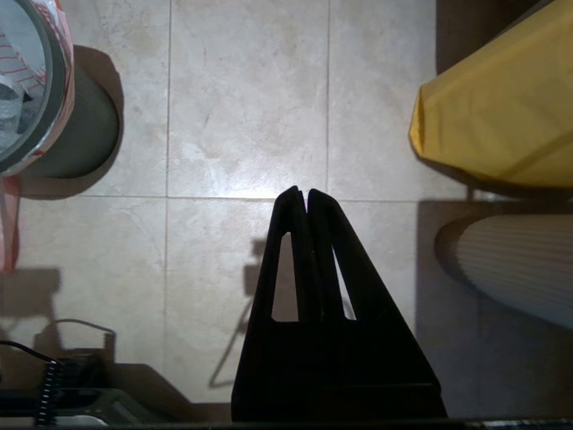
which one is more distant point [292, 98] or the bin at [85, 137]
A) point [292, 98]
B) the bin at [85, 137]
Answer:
A
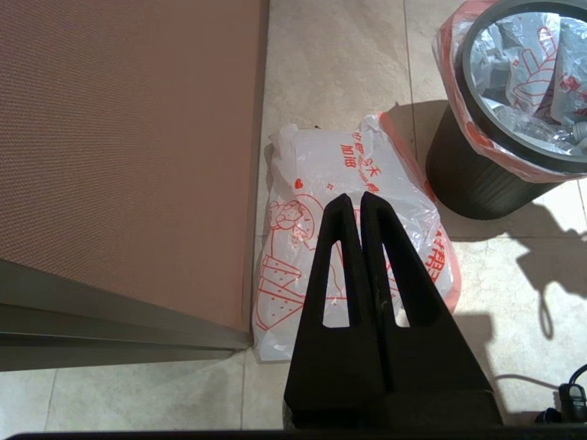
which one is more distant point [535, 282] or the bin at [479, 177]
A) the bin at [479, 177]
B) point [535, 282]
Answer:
B
